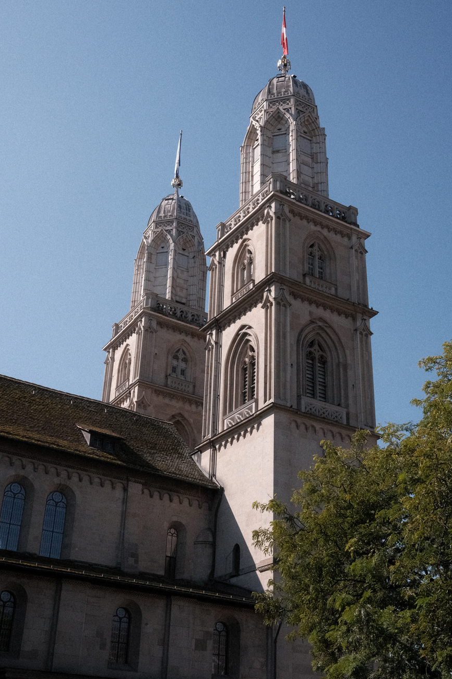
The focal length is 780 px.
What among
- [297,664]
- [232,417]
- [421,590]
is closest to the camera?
[421,590]

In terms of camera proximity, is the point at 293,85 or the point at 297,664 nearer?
the point at 297,664

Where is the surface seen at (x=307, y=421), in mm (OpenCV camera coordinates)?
(3631, 3631, 34830)

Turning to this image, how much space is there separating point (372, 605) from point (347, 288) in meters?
22.9

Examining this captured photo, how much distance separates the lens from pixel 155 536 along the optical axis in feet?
107

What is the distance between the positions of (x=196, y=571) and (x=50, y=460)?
26.9 feet

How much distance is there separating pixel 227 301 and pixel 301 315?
5.23 metres

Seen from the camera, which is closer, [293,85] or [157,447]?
[157,447]

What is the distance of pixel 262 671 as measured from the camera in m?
28.7

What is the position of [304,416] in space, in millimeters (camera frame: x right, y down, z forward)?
(3483, 3413, 34740)

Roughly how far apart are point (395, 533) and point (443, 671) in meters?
3.52

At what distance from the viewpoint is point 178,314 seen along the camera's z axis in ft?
179

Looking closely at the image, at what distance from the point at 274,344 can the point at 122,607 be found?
13.8 meters

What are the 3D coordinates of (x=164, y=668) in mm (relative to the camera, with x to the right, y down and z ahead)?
(-2079, 11142, 26446)

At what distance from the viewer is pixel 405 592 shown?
18.7 metres

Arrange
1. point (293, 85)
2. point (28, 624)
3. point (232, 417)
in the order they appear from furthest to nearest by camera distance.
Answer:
point (293, 85), point (232, 417), point (28, 624)

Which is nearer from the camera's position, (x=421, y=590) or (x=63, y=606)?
(x=421, y=590)

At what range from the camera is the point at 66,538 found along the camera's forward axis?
3019 centimetres

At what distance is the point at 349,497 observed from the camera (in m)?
23.2

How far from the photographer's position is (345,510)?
23541mm

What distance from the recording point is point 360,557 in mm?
22728

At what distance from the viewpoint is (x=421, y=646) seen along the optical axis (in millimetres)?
19304

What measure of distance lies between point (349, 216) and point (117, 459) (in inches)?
775
